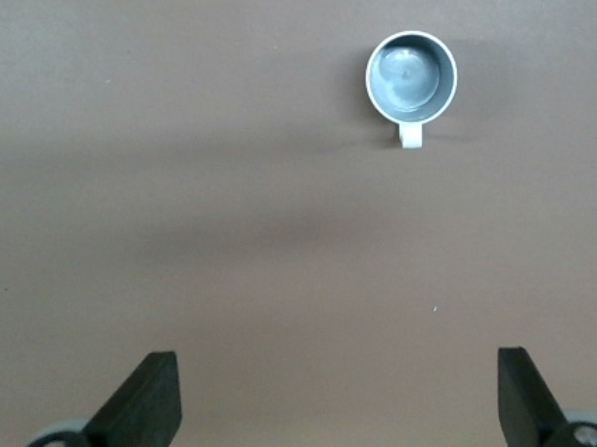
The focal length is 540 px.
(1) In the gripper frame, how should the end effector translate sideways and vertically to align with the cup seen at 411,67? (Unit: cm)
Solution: right: 5.1 cm, up: 10.9 cm
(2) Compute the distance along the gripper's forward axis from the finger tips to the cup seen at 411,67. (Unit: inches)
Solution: around 16.5 in
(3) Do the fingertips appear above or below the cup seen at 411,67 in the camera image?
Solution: below
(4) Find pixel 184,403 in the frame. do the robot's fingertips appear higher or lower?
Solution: higher
